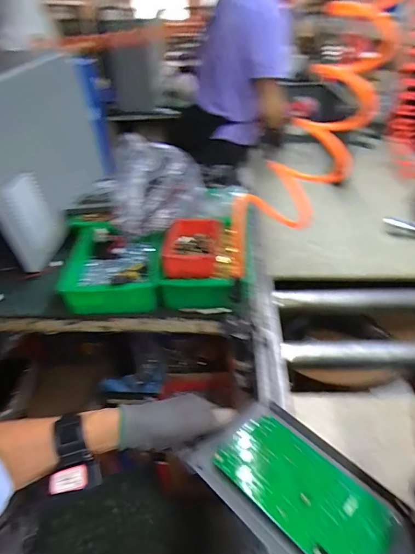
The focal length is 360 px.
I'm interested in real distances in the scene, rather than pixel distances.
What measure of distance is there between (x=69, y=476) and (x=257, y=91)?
4.237 feet

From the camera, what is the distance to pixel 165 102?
63.07 inches

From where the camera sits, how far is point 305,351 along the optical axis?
645 mm

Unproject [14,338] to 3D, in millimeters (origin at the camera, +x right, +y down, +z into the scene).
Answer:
(-549, 174, 1013)

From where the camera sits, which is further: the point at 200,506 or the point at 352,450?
the point at 200,506

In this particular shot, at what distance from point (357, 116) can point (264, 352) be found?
127.0 centimetres

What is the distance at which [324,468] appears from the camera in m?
0.446

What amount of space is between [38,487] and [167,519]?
0.406 meters

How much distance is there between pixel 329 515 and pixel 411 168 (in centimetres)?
111.4

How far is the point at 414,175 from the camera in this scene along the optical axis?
45.16 inches

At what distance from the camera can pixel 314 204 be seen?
0.956 metres

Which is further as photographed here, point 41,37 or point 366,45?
point 366,45

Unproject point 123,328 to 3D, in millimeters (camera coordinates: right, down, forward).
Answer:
(-163, 99, 690)

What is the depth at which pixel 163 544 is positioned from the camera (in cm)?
104.7

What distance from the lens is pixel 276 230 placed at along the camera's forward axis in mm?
924

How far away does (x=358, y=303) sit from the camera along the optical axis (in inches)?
30.13

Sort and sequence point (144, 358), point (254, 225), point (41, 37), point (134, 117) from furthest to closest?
1. point (134, 117)
2. point (41, 37)
3. point (144, 358)
4. point (254, 225)

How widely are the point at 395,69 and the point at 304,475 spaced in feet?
4.852

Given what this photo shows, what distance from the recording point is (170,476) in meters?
1.150

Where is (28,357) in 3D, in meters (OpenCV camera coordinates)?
(-0.537, 0.242, 1.067)

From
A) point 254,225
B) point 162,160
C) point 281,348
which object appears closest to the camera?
point 281,348

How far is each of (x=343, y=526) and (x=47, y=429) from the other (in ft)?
1.145

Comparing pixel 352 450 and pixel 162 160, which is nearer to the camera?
pixel 352 450
